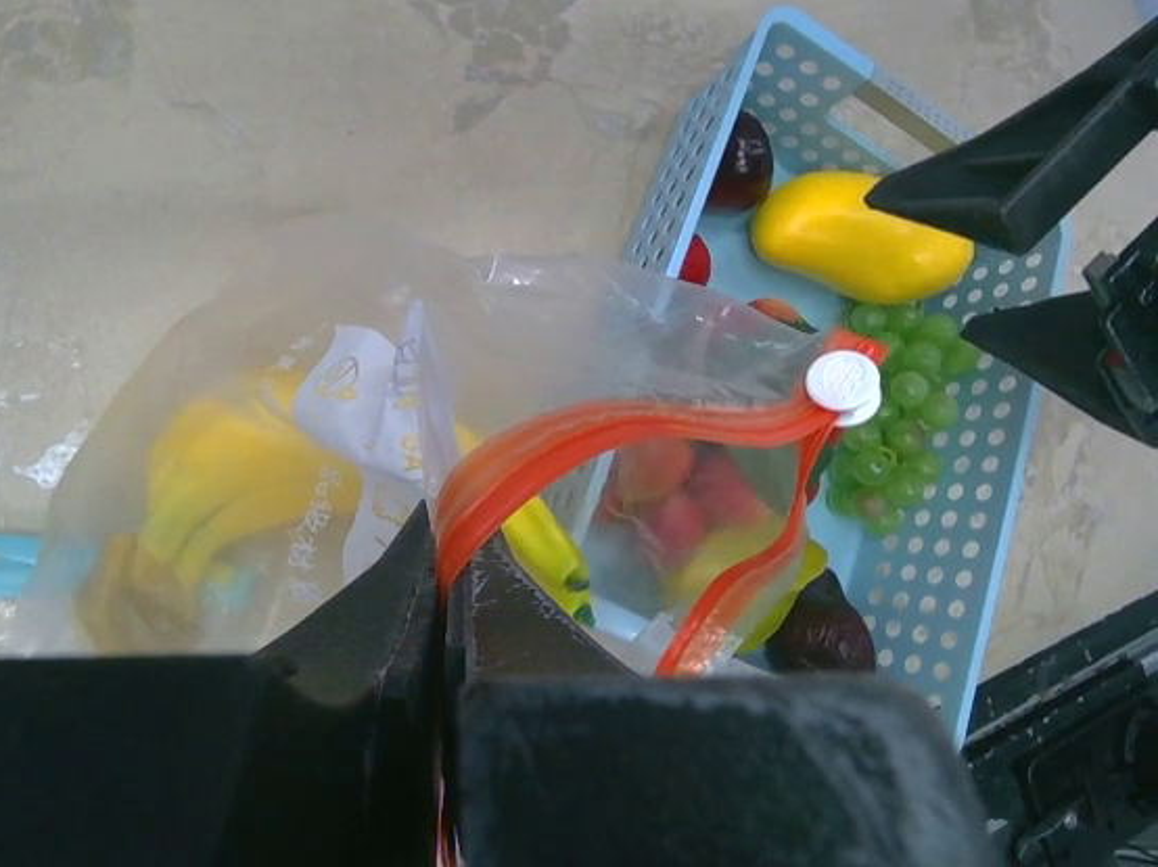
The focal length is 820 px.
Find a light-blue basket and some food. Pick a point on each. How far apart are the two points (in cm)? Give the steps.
Light-blue basket: pixel (835, 113), depth ≈ 42.2 cm
Food: pixel (816, 228), depth ≈ 41.1 cm
Gap in the image plane ≈ 6.4 cm
Depth gap = 42.2 − 41.1 = 1.1 cm
Distance = √(gap in the image plane² + depth gap²) = √(6.4² + 1.1²) = 6.5 cm
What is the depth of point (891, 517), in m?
0.42
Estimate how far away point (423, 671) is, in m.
0.07
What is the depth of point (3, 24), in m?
0.33
